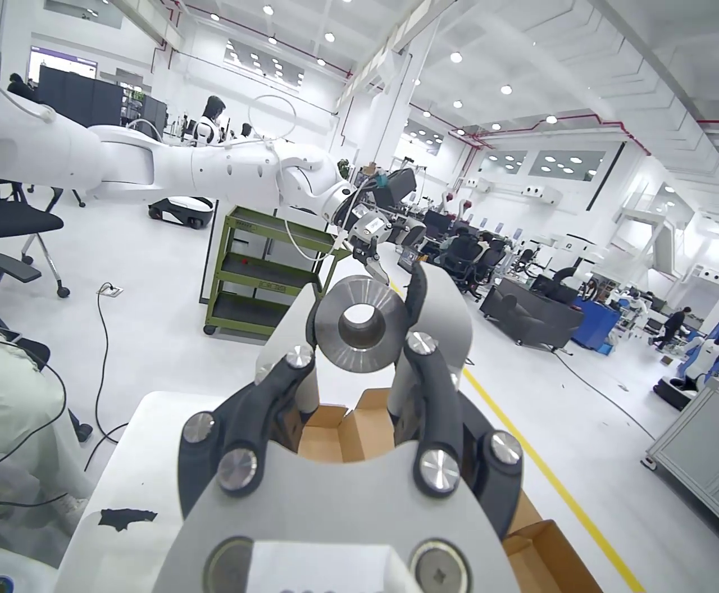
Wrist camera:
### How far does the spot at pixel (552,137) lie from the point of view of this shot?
Somewhere near 562.1 cm.

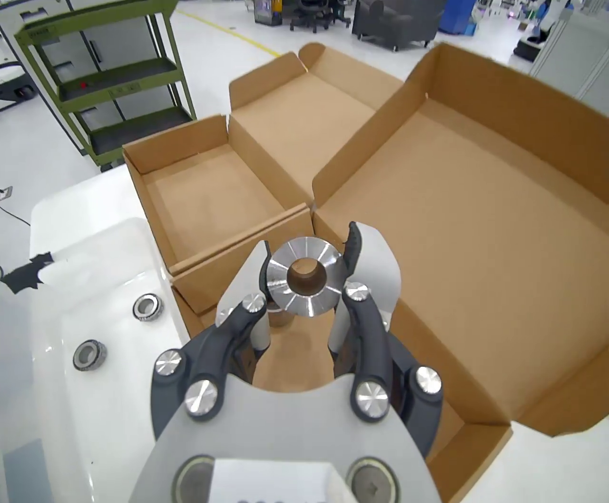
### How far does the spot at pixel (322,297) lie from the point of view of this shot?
Somewhere near 10.8 cm.

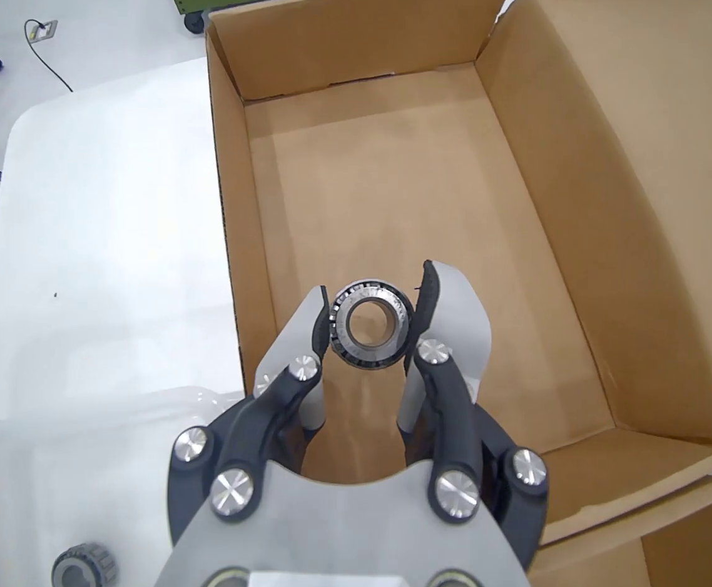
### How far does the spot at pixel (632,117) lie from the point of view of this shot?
Somewhere near 15.3 cm.

